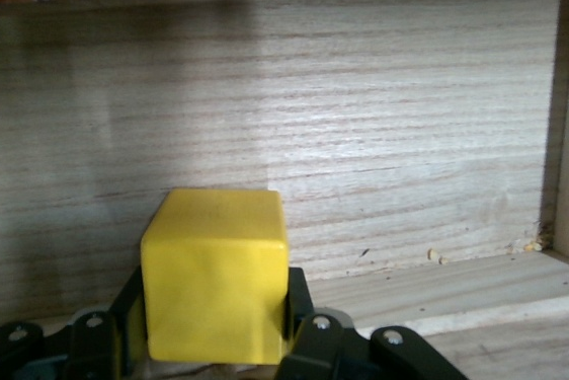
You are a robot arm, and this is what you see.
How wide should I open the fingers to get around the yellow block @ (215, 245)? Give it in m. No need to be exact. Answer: That'd be about 0.05 meters.
